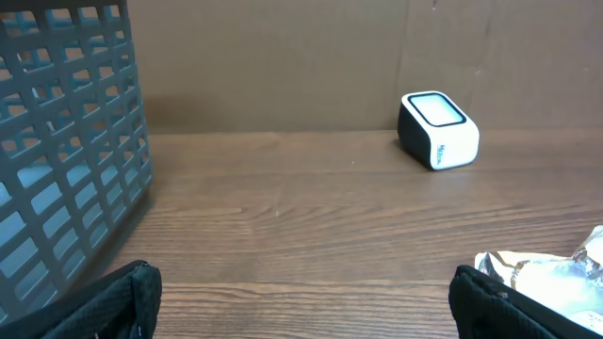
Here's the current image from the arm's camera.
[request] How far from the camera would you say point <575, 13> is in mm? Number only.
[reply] 510
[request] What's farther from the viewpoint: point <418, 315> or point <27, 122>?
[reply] point <418, 315>
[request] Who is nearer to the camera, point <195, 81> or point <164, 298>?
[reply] point <164, 298>
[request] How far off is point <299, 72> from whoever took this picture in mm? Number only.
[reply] 582
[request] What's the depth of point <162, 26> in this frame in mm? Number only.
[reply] 557
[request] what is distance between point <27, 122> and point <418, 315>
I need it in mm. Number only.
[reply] 335
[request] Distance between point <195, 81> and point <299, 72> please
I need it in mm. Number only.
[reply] 207
